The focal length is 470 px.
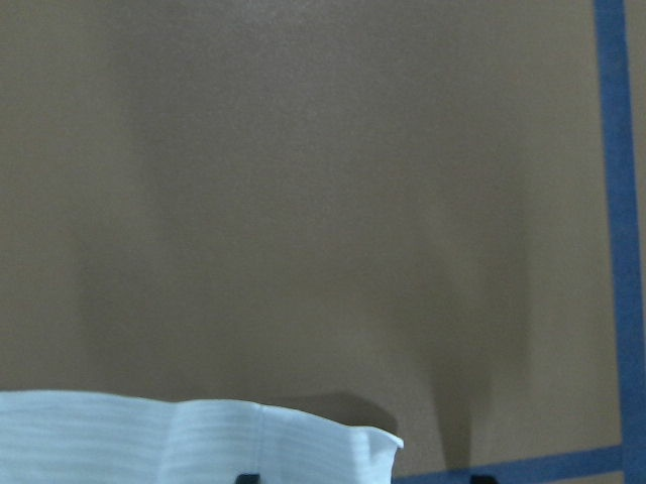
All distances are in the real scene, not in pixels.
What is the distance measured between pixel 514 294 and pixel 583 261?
0.026m

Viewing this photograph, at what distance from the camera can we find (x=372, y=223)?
0.505 feet

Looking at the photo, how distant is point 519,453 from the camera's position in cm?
16.2

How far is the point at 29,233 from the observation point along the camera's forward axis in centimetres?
15.1

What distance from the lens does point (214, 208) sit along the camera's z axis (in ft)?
0.499

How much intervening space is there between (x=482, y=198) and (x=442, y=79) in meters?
0.041

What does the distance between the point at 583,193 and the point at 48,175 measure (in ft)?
0.574

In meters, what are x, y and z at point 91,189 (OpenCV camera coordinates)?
(-0.075, -0.017, 0.150)

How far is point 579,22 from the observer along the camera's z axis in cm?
15.0

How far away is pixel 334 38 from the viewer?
0.148 meters

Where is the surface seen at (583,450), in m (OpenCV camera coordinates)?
(0.091, 0.074, 0.163)

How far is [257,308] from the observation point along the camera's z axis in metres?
0.155

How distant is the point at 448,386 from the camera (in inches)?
6.28

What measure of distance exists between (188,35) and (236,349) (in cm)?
10.3

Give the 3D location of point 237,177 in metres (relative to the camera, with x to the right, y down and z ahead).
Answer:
(-0.028, -0.020, 0.151)

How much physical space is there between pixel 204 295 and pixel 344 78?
8.4 cm

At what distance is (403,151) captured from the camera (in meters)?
0.152

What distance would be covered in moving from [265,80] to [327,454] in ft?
0.401
